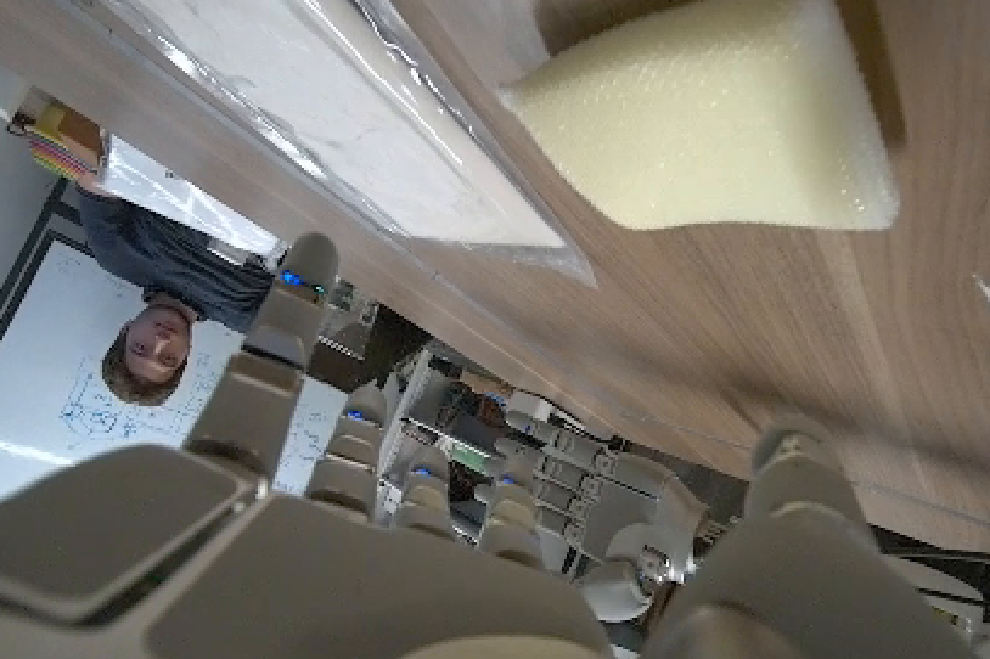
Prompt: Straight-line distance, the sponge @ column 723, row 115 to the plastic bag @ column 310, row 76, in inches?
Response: 8.0 inches

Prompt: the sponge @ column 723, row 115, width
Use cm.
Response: 6.1 centimetres

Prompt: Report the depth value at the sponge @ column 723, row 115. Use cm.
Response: 13.8 centimetres

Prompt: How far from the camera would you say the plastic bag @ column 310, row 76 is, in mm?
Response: 251 millimetres

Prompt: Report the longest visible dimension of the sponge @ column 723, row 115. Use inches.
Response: 3.7 inches

